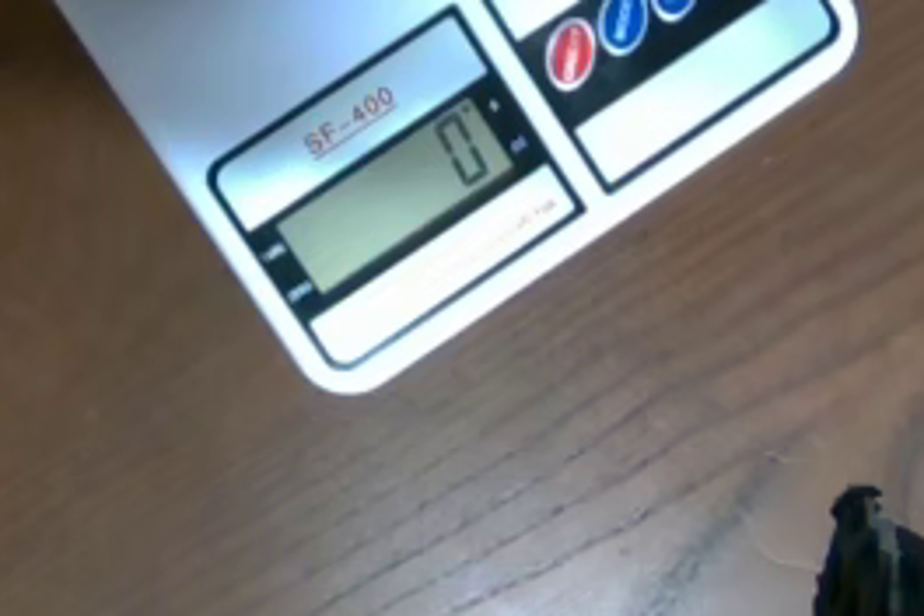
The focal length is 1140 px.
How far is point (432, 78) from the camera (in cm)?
25.3
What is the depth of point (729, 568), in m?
0.266
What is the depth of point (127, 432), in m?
0.267
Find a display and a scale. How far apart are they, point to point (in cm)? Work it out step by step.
Display: at (446, 162), depth ≈ 25.3 cm
Scale: at (516, 29), depth ≈ 25.4 cm
Gap across the image ≈ 3.4 cm
Depth gap = 25.4 - 25.3 = 0.1 cm
Distance = √(gap across the image² + depth gap²) = √(3.4² + 0.1²) = 3.4 cm
